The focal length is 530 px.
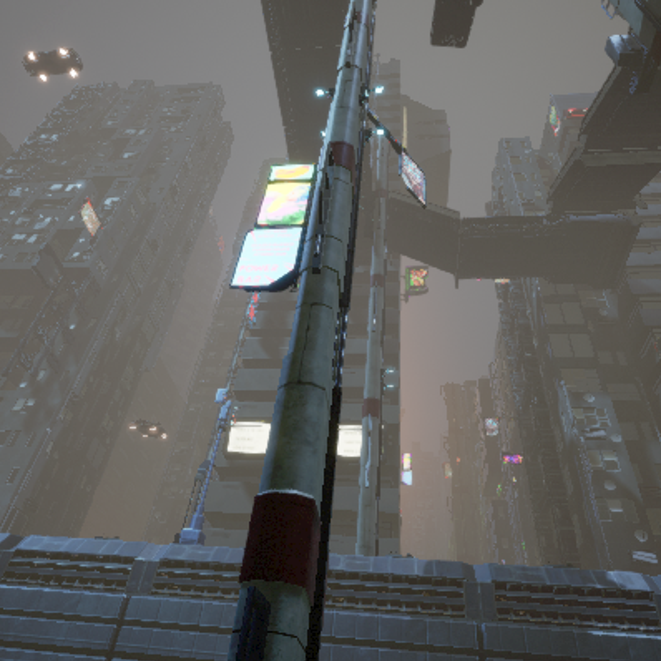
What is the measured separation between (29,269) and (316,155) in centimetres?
3143

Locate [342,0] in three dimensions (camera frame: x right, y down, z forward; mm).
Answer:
(676, -18919, 30075)

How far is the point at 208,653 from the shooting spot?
17363 mm

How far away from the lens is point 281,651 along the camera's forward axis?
593 centimetres

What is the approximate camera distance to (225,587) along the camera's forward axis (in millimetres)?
19090

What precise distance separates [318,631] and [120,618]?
14.8 m

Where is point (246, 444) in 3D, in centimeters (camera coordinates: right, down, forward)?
(-559, 748, 3524)

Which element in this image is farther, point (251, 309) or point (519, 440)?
point (519, 440)

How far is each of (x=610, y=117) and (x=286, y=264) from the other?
24.0m

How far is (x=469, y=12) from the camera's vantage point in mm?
25136

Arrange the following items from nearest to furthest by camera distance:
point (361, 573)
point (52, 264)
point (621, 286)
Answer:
point (361, 573), point (621, 286), point (52, 264)

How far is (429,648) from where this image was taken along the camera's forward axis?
667 inches

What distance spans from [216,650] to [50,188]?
189 ft

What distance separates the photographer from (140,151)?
218 feet

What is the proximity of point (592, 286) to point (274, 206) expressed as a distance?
114 ft

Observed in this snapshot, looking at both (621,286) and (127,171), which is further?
(127,171)

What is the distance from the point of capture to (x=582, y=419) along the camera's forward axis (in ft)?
112

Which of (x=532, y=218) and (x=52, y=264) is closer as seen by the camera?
(x=532, y=218)

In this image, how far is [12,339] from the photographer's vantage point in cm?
4903

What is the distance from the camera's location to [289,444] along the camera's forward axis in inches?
298

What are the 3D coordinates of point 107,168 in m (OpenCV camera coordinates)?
(-27.56, -20.00, 64.61)

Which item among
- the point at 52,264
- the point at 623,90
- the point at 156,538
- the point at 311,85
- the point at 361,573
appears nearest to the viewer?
the point at 361,573

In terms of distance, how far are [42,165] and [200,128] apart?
20.7m
